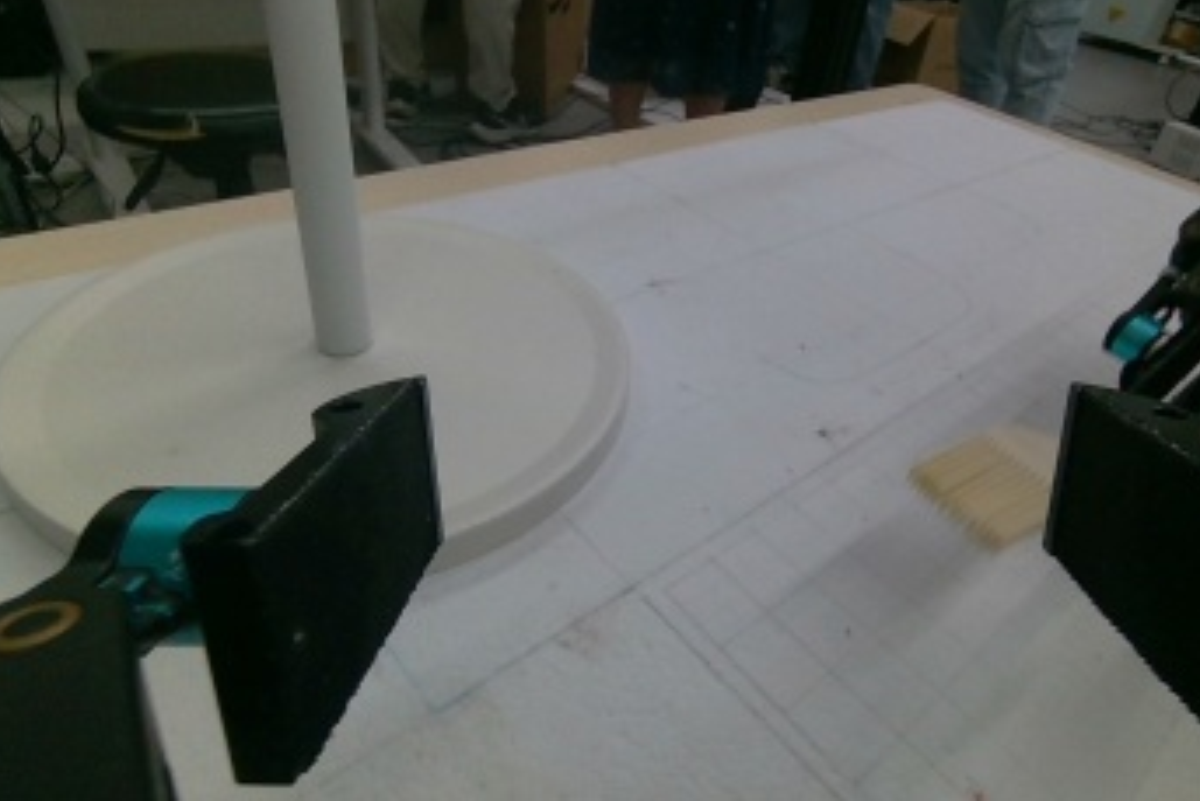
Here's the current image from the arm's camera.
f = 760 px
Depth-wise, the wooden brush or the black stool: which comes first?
The wooden brush, by the look of it.

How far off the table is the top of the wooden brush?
It reaches 5.2 centimeters.

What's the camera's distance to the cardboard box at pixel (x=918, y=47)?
Depth: 266.5 centimeters.

